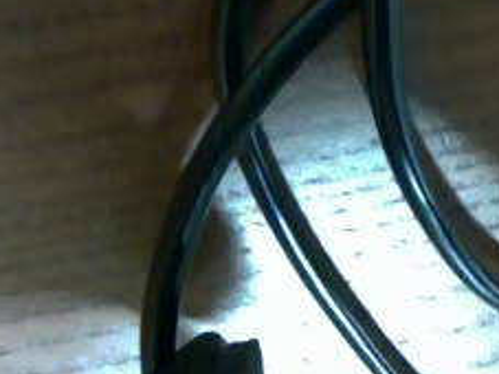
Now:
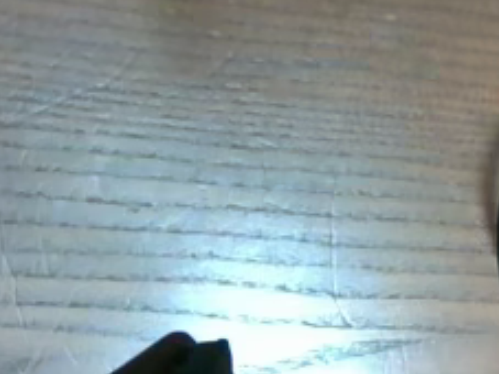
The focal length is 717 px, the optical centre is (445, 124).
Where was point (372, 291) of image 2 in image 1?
out of view
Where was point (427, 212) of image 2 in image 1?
out of view
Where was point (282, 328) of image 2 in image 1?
out of view
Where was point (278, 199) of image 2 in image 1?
out of view
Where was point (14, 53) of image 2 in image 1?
out of view
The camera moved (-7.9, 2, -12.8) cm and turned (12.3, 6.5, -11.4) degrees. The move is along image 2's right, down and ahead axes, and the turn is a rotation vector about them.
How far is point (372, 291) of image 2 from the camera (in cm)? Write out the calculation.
Same point in image 1: out of view, so can't triangulate
Depth by eye ~ 21.3 cm
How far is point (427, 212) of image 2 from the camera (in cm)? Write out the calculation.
Same point in image 1: out of view, so can't triangulate
Depth by eye ~ 21.2 cm
